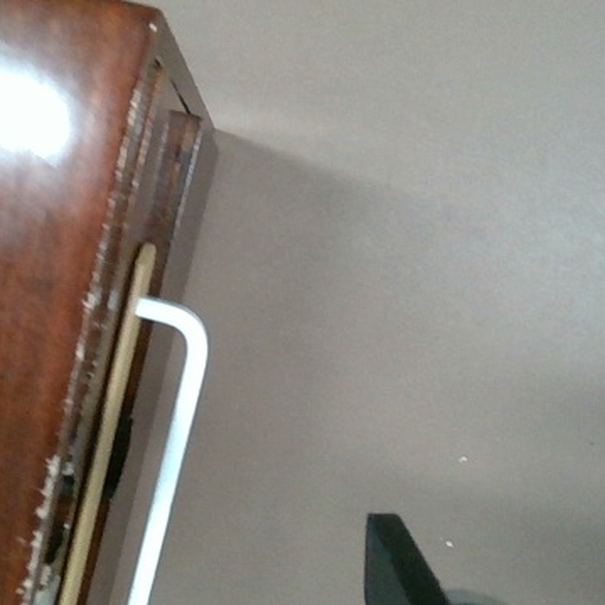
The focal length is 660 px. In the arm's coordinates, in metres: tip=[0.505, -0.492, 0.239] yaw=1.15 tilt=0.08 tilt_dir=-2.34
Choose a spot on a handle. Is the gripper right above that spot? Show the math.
Handle: at (171, 445)
Going straight down, the gripper lands at: (228, 375)
Error right in the image ≈ -0.014 m
Error up in the image ≈ 0.000 m
Image right, in the arm's axes = (cos(yaw), sin(yaw)) = (cos(1.15), sin(1.15)) = (0.408, 0.913)
Image up, in the arm's axes = (-sin(yaw), cos(yaw)) = (-0.913, 0.408)
Move = error right × image right + error up × image up = -0.014 × (0.408, 0.913) + 0.000 × (-0.913, 0.408) = (-0.006, -0.013) m
New position = tip + move = (0.505, -0.492) + (-0.006, -0.013) = (0.499, -0.505) m
Length of the move = √((-0.006)² + (-0.013)²) = 0.014 m
Lined up (within 0.02 m)? 0.014 < 0.02, so yes
